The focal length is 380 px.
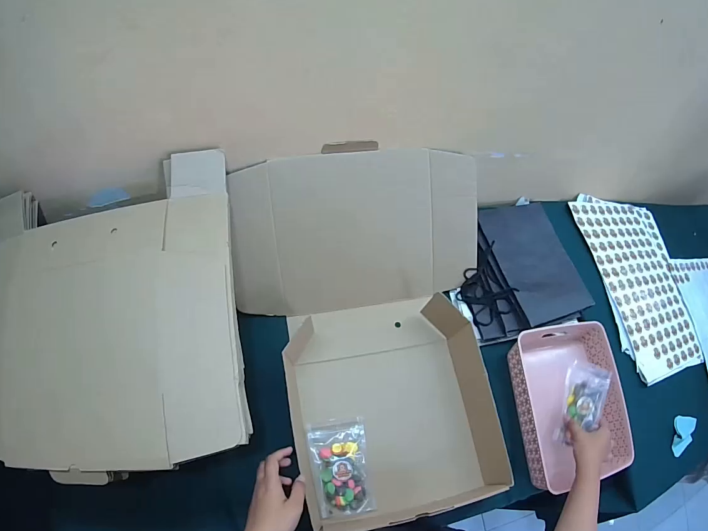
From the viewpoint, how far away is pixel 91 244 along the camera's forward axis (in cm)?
49.6

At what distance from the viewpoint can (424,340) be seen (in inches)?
29.20

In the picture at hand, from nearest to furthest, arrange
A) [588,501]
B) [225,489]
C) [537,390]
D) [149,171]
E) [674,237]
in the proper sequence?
[588,501], [225,489], [149,171], [537,390], [674,237]

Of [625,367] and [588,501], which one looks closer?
[588,501]

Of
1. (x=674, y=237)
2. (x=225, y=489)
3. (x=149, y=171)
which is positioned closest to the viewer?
(x=225, y=489)

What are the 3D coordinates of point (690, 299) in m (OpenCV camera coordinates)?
(1.019, 0.084, 0.824)

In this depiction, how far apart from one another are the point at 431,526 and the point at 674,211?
4.422ft

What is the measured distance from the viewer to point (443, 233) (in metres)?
0.751

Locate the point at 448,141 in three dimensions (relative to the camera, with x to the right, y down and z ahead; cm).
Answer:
(18.2, -24.4, 70.9)

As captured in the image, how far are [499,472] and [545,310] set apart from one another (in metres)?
0.354

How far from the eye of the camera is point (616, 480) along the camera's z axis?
0.599m

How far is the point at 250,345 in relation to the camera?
0.709 meters

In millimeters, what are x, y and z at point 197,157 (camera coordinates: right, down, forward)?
(-254, -177, 572)

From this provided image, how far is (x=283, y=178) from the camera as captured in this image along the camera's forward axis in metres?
0.669

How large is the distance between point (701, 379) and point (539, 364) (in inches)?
22.59

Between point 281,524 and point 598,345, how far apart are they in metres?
0.711

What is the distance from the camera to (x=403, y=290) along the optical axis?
76.5 centimetres

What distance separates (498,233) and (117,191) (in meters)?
0.805

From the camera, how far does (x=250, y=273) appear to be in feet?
2.322

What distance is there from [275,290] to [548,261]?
605 millimetres

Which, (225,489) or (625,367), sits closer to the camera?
(225,489)

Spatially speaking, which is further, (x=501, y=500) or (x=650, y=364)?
(x=650, y=364)

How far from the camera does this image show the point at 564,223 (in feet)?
2.904
